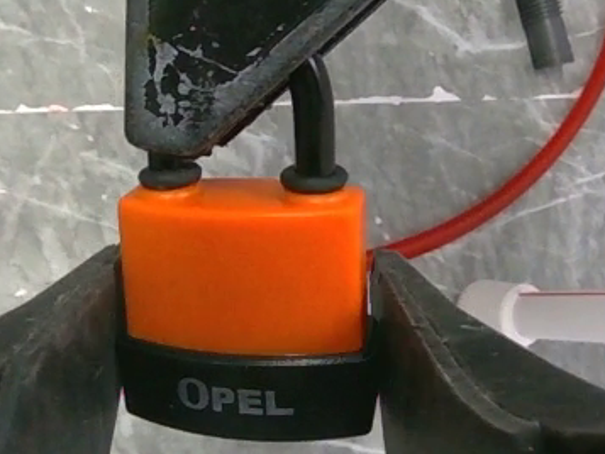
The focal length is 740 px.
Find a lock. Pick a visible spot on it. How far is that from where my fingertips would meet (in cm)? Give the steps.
Where the fingertips would meet: at (249, 265), depth ≈ 14.9 cm
Lock: at (246, 344), depth ≈ 12.1 cm
Ahead = object depth - fingertip depth = 12.1 - 14.9 = -2.8 cm
Right of the fingertips ≈ 0.1 cm
Down from the fingertips ≈ 1.0 cm
Straight-line distance = √(ahead² + right² + down²) = √((-2.8)² + 0.1² + 1.0²) = 3.0 cm
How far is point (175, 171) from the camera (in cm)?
12.4
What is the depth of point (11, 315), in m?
0.11
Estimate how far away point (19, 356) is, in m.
0.09
